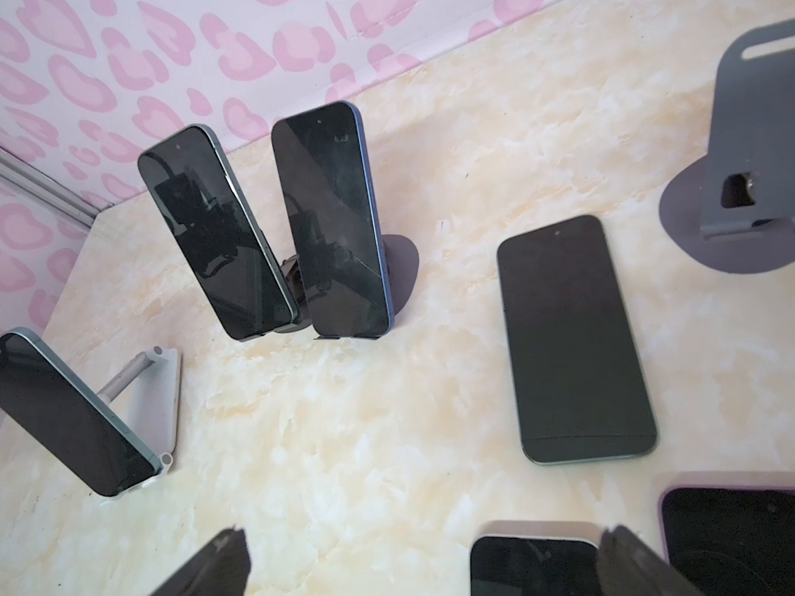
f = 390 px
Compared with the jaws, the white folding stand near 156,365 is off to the left.
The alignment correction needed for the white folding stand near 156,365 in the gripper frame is 10.7 in left and 5.0 in down.
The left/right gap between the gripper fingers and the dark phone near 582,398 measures 3.7 in right.
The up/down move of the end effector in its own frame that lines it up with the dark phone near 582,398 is 1.7 in down.
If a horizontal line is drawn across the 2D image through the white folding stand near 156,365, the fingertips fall below it.
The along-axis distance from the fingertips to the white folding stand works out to 11.3 in.
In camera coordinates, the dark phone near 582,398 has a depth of 8.6 in.
